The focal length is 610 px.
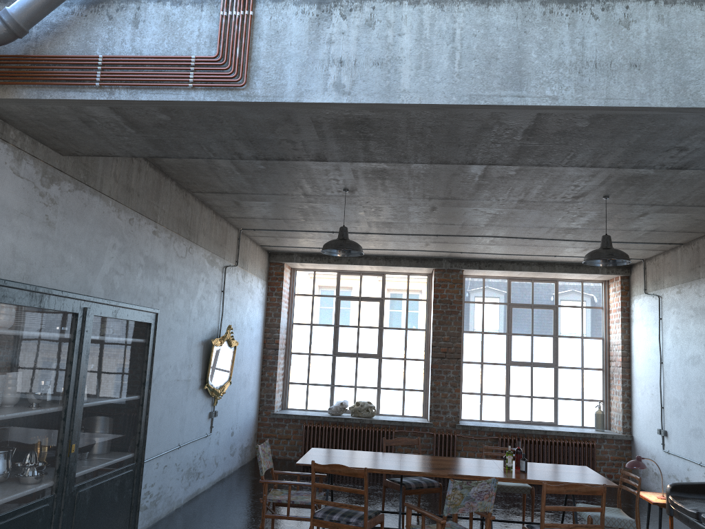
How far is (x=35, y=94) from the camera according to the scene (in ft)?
12.1

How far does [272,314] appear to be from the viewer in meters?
11.8

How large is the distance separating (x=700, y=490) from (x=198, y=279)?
6533 millimetres

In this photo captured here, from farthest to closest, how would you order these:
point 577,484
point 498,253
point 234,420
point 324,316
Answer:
point 324,316
point 498,253
point 234,420
point 577,484

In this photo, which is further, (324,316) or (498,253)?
(324,316)

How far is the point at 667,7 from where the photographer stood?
3434 mm

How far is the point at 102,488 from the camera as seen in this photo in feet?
14.6

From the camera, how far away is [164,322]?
6.96 meters

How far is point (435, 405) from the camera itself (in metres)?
11.3

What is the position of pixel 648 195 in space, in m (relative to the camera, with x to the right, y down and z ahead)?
(3.27, -0.76, 6.75)

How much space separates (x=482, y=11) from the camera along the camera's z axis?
353cm

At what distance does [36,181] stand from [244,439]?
7.13 meters

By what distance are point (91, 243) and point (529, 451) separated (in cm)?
850

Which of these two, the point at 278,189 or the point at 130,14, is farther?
the point at 278,189

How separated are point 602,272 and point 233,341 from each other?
22.4 feet

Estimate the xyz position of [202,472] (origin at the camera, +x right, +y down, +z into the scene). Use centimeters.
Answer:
(-208, 289, 849)

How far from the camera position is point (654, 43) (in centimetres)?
341

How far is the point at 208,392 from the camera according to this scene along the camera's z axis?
28.2ft

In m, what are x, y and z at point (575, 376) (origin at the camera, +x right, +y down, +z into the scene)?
(4.35, 2.19, 11.93)

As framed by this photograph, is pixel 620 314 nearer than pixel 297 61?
No

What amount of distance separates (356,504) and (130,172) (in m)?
5.21

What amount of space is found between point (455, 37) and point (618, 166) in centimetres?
168

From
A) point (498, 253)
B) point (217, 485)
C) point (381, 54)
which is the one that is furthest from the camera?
point (498, 253)
